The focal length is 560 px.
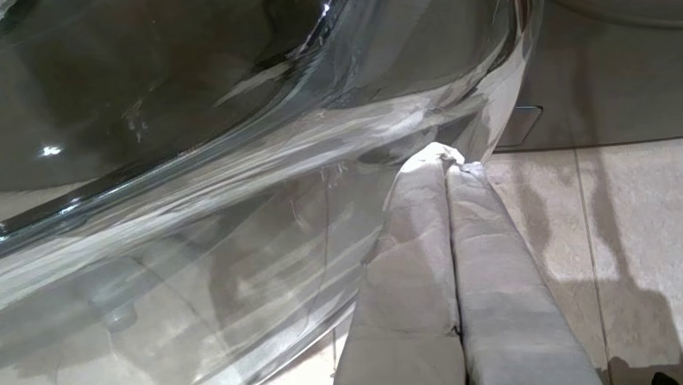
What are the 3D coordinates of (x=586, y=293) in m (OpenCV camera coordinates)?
(0.319, 0.132, 0.701)

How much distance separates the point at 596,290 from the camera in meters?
0.702

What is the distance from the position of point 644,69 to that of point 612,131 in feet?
0.537

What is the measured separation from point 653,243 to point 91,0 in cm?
70.2

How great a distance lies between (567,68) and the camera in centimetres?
55.3

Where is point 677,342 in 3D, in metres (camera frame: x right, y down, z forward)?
(0.428, 0.191, 0.673)

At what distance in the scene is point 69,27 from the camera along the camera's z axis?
0.492m

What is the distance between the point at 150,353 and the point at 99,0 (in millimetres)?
457

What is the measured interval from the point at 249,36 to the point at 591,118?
41.6 centimetres

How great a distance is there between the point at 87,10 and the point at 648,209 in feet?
2.290

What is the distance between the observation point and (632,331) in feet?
2.237

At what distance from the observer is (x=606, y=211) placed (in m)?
0.735

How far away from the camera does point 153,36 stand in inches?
20.22

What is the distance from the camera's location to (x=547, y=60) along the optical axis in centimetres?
53.8

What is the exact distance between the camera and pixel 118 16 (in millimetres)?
486

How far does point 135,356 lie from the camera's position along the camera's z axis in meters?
0.742

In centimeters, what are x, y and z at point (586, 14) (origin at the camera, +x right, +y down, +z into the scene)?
(21.1, -15.4, 46.8)
